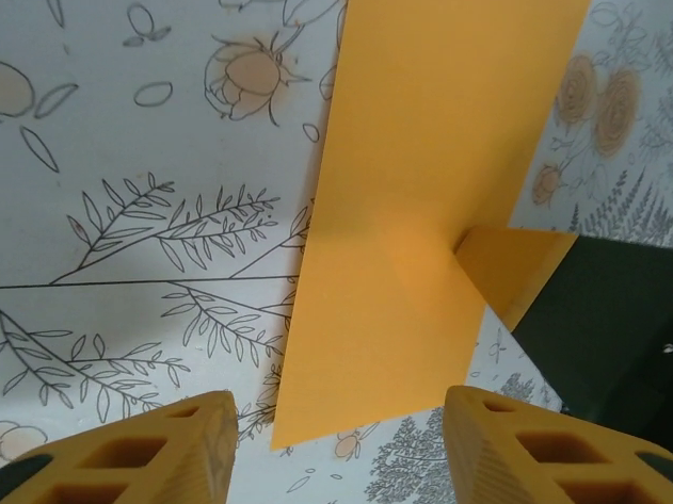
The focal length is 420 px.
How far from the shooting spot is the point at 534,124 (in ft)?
0.540

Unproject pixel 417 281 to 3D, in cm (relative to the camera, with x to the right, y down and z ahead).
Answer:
(3.0, 1.1, 15.4)

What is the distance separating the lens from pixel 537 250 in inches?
5.13

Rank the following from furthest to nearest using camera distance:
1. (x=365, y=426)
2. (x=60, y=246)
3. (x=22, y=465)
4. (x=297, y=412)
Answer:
(x=365, y=426) → (x=297, y=412) → (x=60, y=246) → (x=22, y=465)

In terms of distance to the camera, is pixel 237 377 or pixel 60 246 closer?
pixel 60 246

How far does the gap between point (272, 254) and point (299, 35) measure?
0.056 meters

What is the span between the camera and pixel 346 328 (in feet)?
0.463

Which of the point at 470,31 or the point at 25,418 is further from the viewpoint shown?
the point at 470,31

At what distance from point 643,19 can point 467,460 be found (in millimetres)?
211

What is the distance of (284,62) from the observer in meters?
0.102

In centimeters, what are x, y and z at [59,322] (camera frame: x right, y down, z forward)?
(-6.2, 1.6, 9.2)

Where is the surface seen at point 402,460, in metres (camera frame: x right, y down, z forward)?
(0.030, 0.094, 0.187)

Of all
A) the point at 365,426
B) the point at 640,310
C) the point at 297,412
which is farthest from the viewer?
the point at 365,426

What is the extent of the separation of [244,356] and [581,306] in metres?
0.099

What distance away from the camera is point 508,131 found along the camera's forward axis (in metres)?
0.156

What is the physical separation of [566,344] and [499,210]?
0.063 m

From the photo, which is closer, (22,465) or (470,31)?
(22,465)

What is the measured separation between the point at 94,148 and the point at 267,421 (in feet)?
0.311

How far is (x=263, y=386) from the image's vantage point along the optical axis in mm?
130

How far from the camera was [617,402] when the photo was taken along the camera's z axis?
11.9 cm

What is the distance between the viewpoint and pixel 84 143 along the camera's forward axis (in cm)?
8.4

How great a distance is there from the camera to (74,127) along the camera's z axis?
8.2 cm
